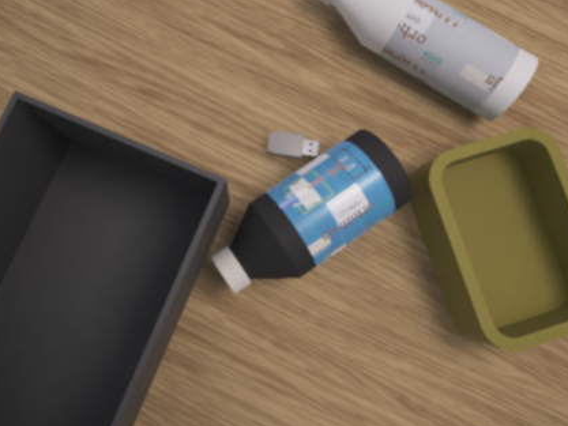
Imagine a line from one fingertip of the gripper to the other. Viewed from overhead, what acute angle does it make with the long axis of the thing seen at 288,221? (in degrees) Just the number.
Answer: 36
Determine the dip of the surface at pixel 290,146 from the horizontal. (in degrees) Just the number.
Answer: 0
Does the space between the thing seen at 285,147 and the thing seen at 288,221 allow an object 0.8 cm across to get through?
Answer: Yes
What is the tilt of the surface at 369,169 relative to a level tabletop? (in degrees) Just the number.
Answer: 5
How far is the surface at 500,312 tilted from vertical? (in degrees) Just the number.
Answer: 90
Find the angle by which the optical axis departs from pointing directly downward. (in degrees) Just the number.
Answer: 8
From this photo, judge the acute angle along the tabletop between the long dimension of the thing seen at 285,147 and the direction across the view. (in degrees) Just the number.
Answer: 7
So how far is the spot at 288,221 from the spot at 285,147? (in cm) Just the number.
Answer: 8.0
